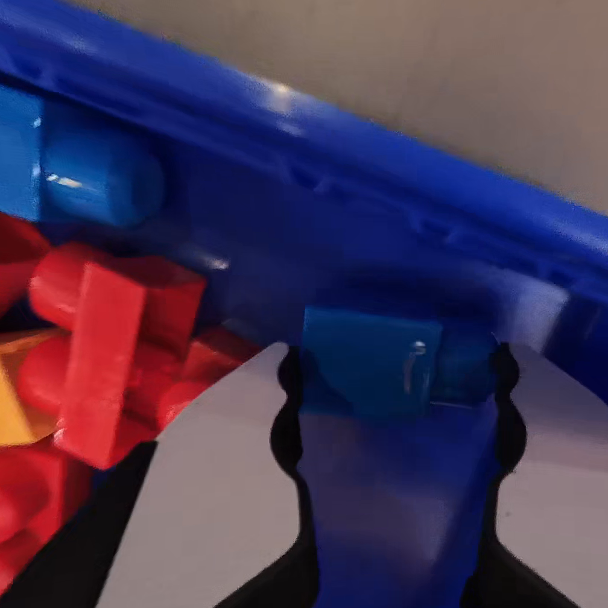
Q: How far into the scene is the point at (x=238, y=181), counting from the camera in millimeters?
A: 168 mm
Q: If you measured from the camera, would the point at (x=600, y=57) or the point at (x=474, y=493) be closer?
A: The point at (x=600, y=57)
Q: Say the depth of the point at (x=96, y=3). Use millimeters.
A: 171 mm
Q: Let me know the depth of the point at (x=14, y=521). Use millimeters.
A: 175 mm
